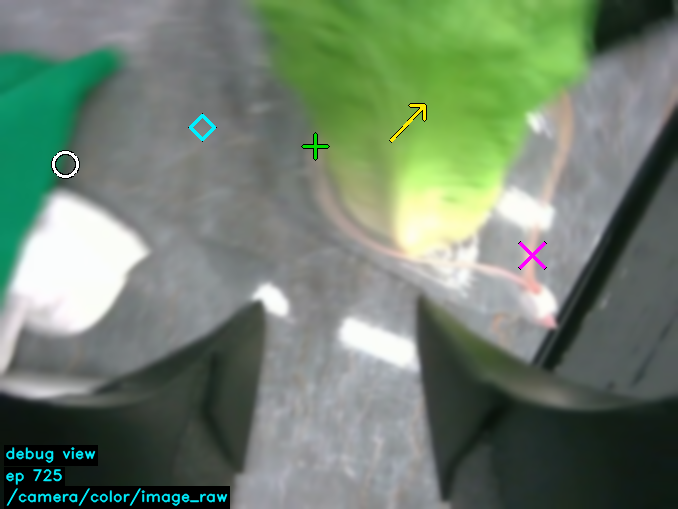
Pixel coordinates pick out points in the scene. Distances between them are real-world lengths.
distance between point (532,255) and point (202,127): 233 millimeters
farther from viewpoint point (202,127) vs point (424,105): point (202,127)
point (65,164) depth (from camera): 250 millimeters
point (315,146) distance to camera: 261 millimeters
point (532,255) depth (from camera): 287 millimeters
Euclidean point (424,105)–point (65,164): 224 millimeters
